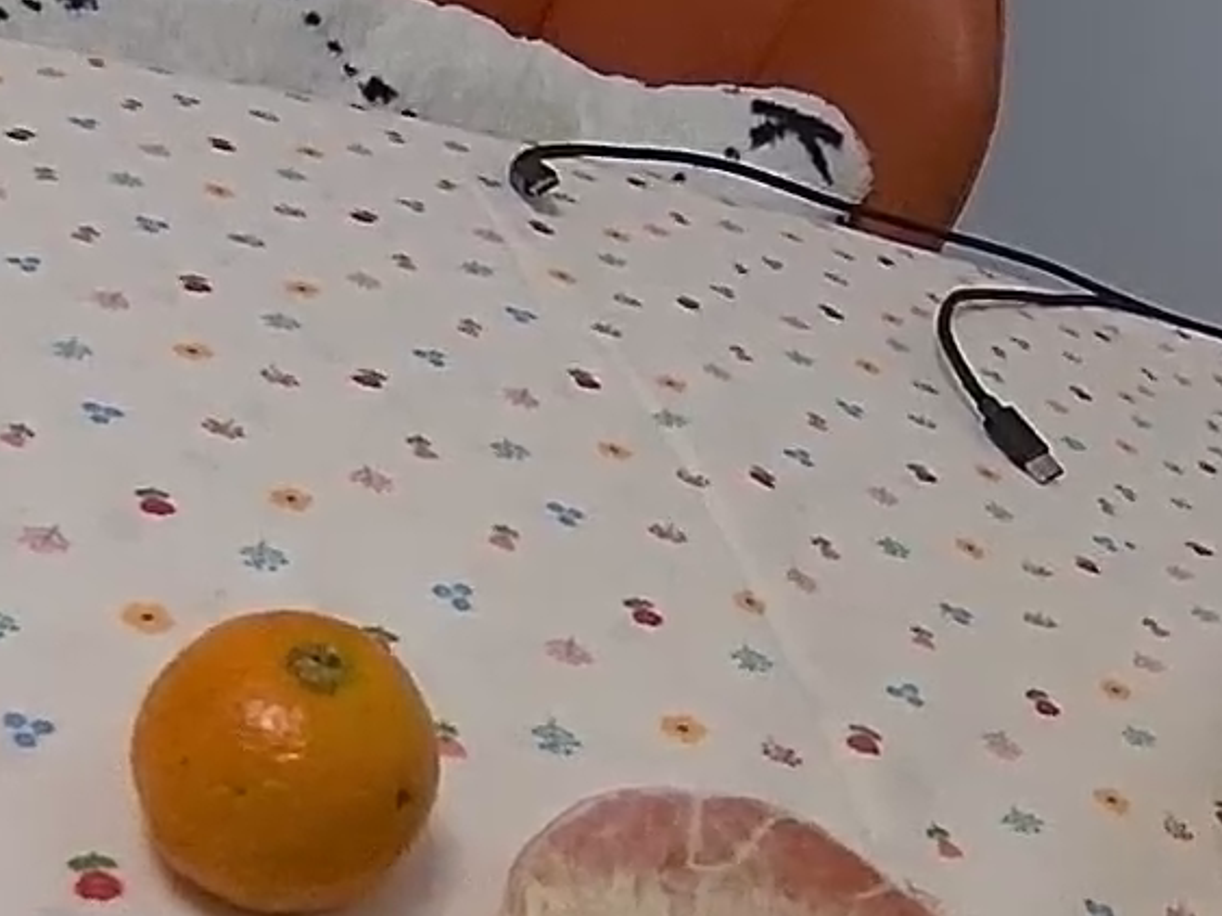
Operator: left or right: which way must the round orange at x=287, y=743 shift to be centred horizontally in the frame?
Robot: right
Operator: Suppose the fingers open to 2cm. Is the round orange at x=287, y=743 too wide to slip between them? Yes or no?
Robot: yes
